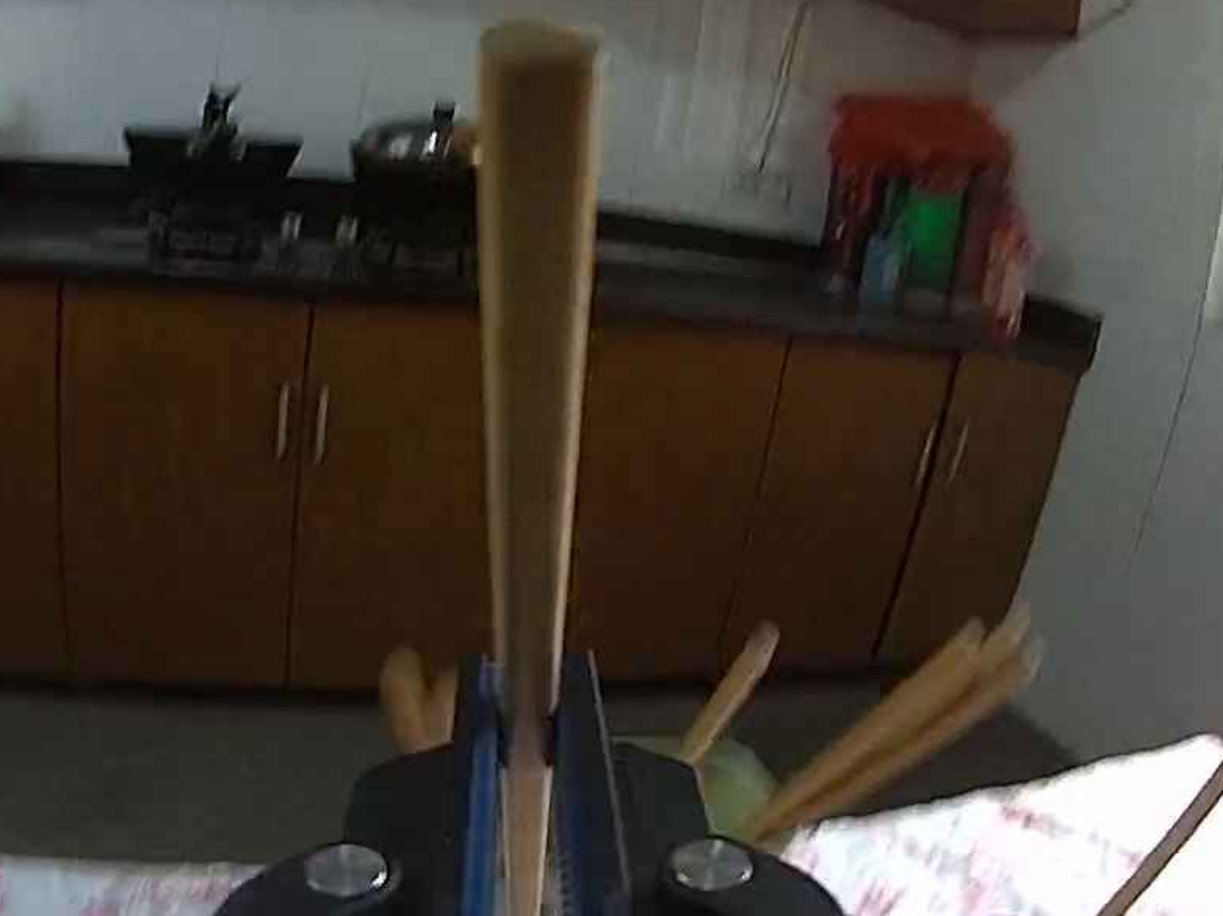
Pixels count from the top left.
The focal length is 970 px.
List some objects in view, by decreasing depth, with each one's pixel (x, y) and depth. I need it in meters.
red plastic bag: [918, 137]; 1.890 m
red bottle: [1010, 248]; 1.731 m
black gas stove: [403, 235]; 1.578 m
cooking pot: [437, 146]; 1.505 m
cooking pot: [215, 151]; 1.374 m

